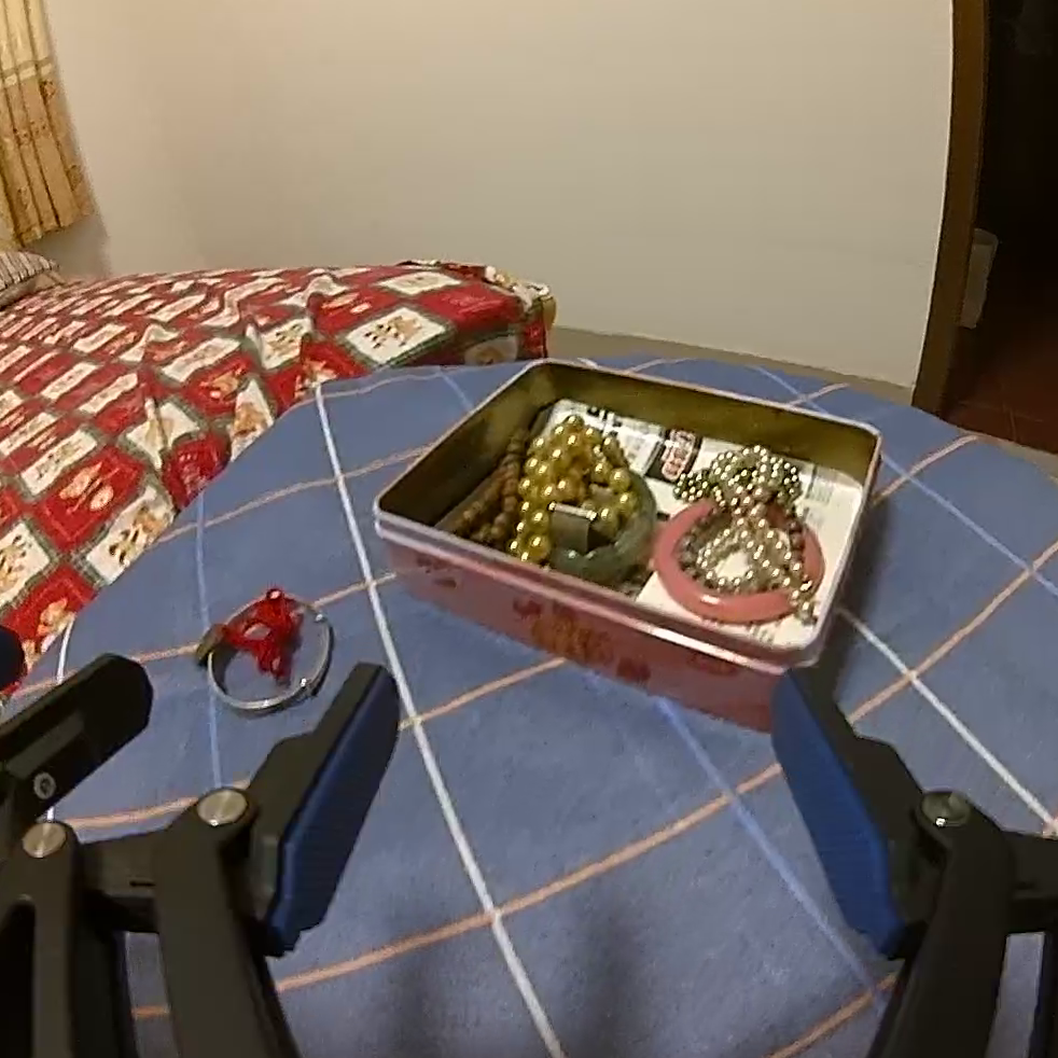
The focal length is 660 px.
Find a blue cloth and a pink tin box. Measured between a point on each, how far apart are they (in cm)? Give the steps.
Blue cloth: pixel (585, 941), depth ≈ 17.5 cm
Pink tin box: pixel (717, 668), depth ≈ 21.9 cm
Difference in the image plane ≈ 9.2 cm
Depth difference = 21.9 - 17.5 = 4.4 cm
Distance = √(difference in the image plane² + depth difference²) = √(9.2² + 4.4²) = 10.2 cm
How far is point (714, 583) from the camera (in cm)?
28.1
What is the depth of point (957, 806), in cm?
7.0
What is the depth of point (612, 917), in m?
0.180
